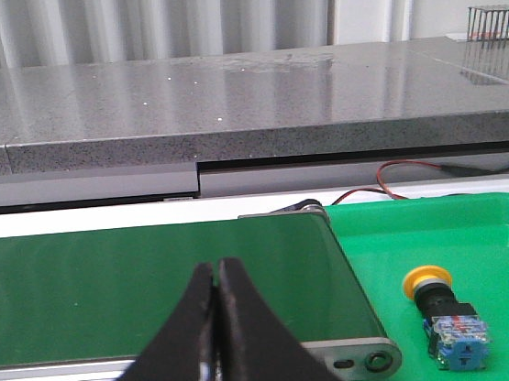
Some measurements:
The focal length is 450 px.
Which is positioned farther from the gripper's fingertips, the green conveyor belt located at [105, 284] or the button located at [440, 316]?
the button
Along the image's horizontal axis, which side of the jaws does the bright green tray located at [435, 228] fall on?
right
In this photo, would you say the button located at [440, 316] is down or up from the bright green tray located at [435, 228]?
down
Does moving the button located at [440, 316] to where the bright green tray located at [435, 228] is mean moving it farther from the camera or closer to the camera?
farther
